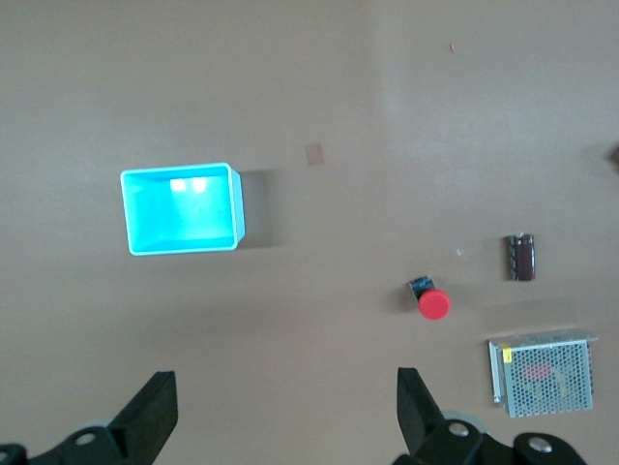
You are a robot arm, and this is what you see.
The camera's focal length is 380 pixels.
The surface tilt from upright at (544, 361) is 88°.
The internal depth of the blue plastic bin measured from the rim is 6.7cm.
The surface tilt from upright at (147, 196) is 7°.
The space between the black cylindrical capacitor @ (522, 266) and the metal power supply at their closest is 8.2cm.
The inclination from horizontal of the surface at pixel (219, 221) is 1°.
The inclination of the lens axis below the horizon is 82°.
